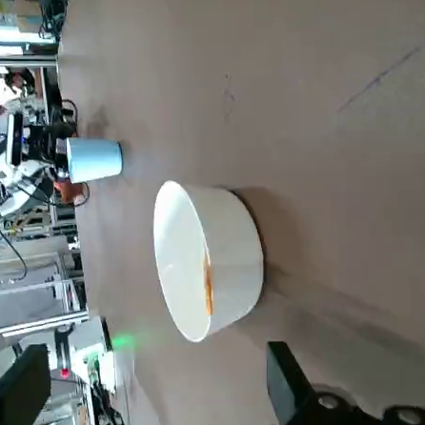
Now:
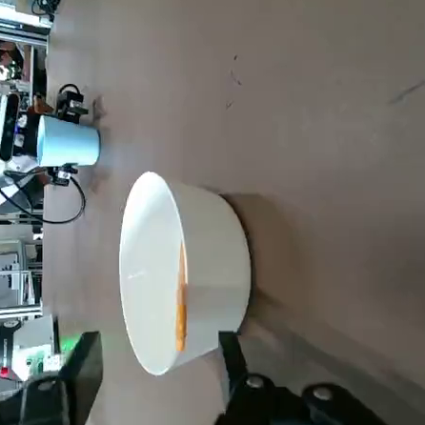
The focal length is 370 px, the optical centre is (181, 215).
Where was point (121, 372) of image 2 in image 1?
[170, 355]
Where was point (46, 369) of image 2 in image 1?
[101, 366]
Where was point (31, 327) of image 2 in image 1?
[83, 329]
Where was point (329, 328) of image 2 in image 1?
[324, 286]
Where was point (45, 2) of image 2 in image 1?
[50, 26]
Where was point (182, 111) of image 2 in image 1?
[189, 121]
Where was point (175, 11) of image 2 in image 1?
[171, 34]
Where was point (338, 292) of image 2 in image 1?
[327, 256]
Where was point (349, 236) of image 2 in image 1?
[328, 213]
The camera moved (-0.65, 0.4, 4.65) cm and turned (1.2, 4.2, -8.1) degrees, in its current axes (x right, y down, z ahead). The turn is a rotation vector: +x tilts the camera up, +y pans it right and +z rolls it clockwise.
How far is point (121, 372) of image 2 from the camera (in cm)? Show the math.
In image 1: (170, 355)
Lens distortion: small
Without the rotation = (170, 355) rotated by (-1.2, -4.2, 8.1) degrees = (122, 360)
Shift in y = 360 - 372 = -12 px
Pixels from centre = 360 - 215 = 145 px
Depth = (focal length * move down - pixels from centre * move ahead) / shift = (370 * 0.4 - 145 * 4.65) / (-12) = (148 - 674.25) / (-12) = -526.25 / (-12) = 43.9 cm
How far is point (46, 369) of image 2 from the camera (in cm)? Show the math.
In image 1: (101, 366)
Lens distortion: small
Without the rotation = (101, 366) rotated by (-1.2, -4.2, 8.1) degrees = (50, 363)
Shift in y = 363 - 369 = -6 px, too small to triangulate
Depth: about 98.2 cm
